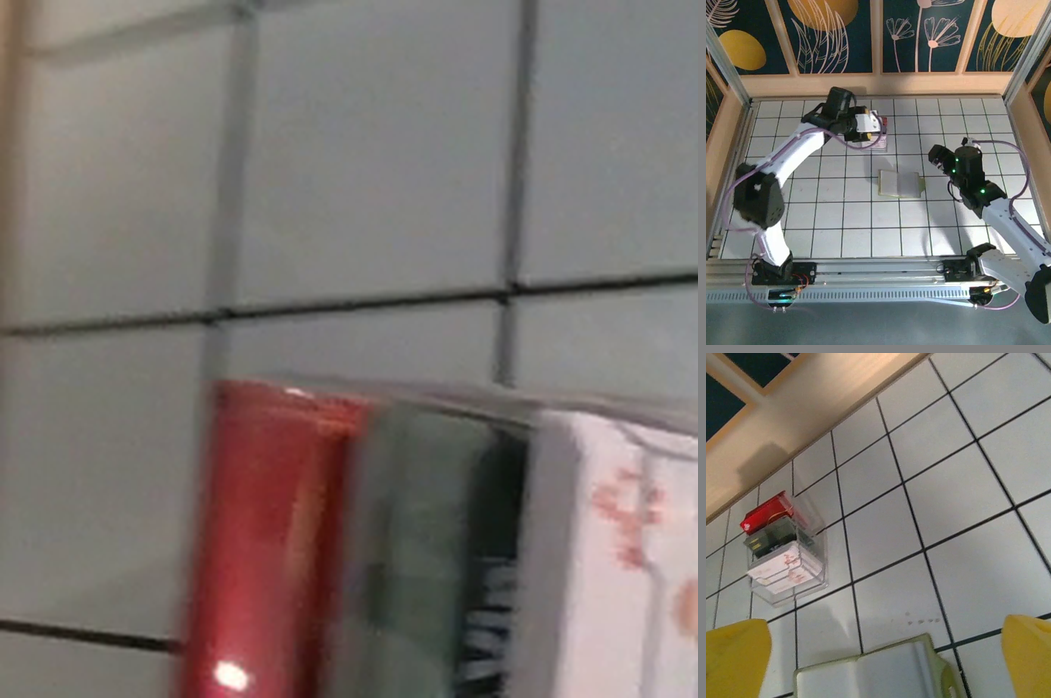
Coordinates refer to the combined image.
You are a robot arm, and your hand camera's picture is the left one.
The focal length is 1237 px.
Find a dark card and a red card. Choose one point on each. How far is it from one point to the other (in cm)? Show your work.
Dark card: at (425, 637), depth: about 25.0 cm
Red card: at (260, 603), depth: about 25.7 cm
Offset across the image: about 3.5 cm
Depth offset = 25.7 - 25.0 = 0.7 cm
Total distance = sqrt(offset across the image^2 + depth offset^2) = sqrt(3.5^2 + 0.7^2) = 3.6 cm
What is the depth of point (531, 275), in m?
0.314
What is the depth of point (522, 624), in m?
0.238
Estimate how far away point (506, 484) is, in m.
0.255
